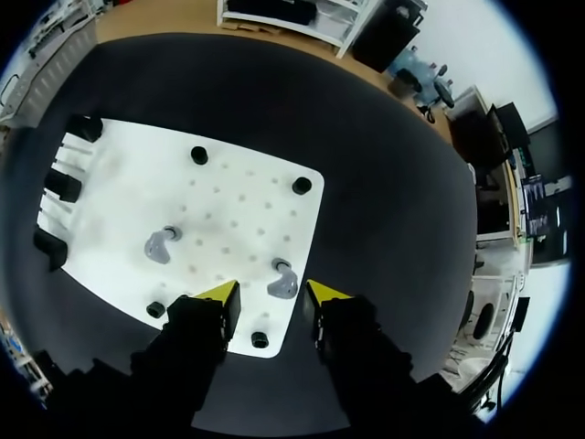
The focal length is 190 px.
estimated 3D distance, the board at pixel (237, 198) to the spot at (312, 202) = 59mm.
Distance (the spot at (240, 252), the spot at (326, 267)) = 71mm.
closest between the spot at (240, 252) and the spot at (388, 91) = The spot at (240, 252).
the spot at (326, 267) vs the spot at (149, 291) closest = The spot at (149, 291).
the board at pixel (237, 198) camera depth = 141mm.
